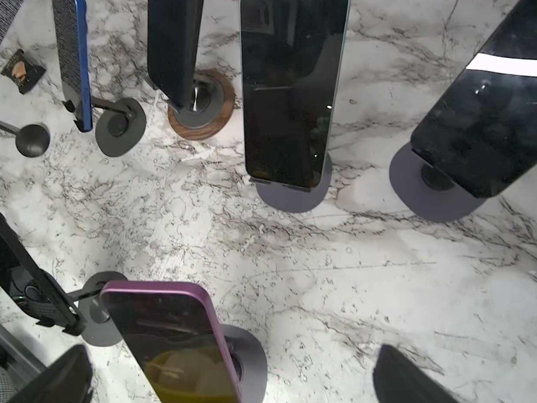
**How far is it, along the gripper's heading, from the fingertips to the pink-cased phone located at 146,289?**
7.8 centimetres

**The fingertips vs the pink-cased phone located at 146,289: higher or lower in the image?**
lower

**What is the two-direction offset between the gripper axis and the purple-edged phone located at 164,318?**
4.9 centimetres to the left; 6.3 centimetres down

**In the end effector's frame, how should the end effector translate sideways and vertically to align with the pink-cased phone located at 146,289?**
5.8 centimetres to the left; 4.1 centimetres down

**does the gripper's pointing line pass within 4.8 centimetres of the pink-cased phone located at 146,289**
nope

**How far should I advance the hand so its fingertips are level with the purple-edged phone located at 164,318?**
7.7 centimetres

